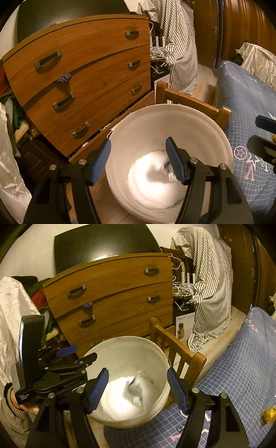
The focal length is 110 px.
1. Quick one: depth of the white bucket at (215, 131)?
7.4 inches
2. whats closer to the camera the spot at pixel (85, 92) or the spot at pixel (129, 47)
the spot at pixel (85, 92)
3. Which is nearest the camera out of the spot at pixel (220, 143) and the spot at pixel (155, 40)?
the spot at pixel (220, 143)
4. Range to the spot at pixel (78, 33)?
10.9 inches
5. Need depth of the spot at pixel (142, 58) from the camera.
24.9 inches
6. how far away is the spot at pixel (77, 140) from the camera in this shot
19.0 inches
